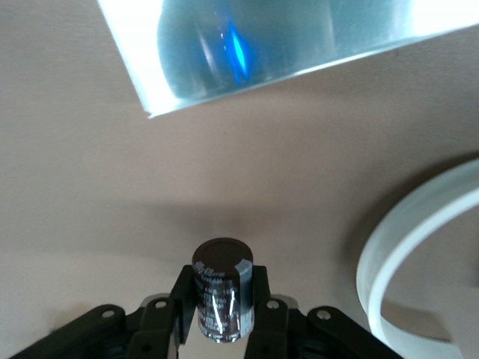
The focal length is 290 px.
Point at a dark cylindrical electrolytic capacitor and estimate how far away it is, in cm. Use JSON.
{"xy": [221, 262], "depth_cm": 13.8}
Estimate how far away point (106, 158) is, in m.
0.159
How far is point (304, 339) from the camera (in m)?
0.106
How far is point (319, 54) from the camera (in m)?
0.097
